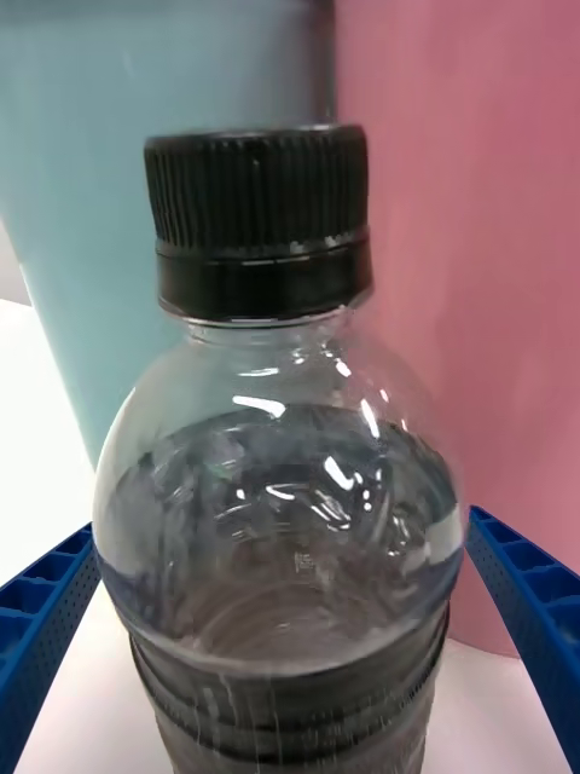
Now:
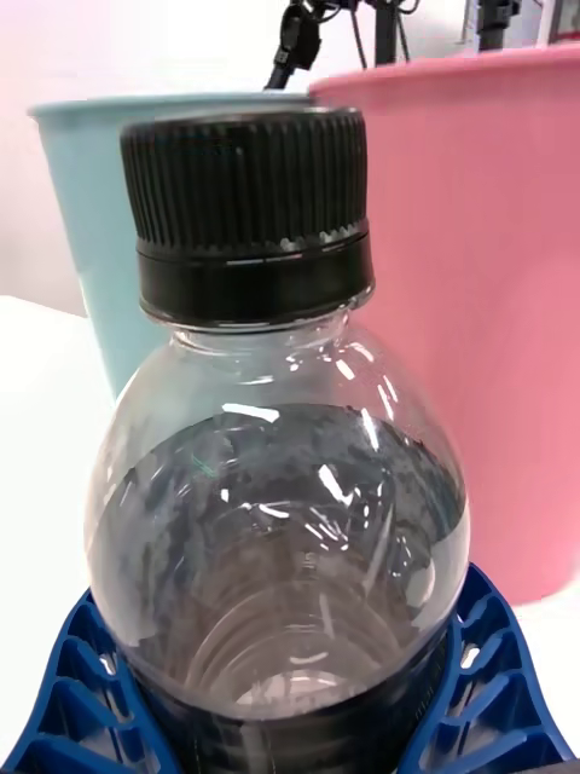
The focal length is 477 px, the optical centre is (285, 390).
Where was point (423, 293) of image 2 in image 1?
[523, 255]
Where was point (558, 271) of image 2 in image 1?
out of view
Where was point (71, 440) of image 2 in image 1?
[25, 458]
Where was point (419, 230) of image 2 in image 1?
[527, 154]
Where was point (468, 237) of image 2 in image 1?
out of view
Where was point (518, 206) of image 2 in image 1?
out of view
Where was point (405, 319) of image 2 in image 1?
[489, 297]
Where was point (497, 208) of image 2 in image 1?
out of view
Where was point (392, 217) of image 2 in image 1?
[479, 136]
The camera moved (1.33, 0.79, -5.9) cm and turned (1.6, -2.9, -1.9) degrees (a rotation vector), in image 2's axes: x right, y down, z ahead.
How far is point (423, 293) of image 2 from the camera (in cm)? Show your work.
Match in image 1: (523, 255)
Lens distortion: small
With the camera's turn undone = (523, 255) rotated by (-1.6, 2.9, 1.9) degrees = (556, 274)
Shift in x = 556 − 423 = 133 px
Pixels from centre = 556 − 285 = 271 px
Depth = (focal length × move right − pixels from centre × move ahead) ÷ shift = (477 × 1.33 − 271 × (-5.9)) ÷ 133 = (634.41 − (-1598.9)) ÷ 133 = 2233.31 ÷ 133 = 16.8 cm
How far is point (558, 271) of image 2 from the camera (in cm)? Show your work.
Match in image 1: out of view, so can't triangulate
Estimated depth ≈ 14.7 cm
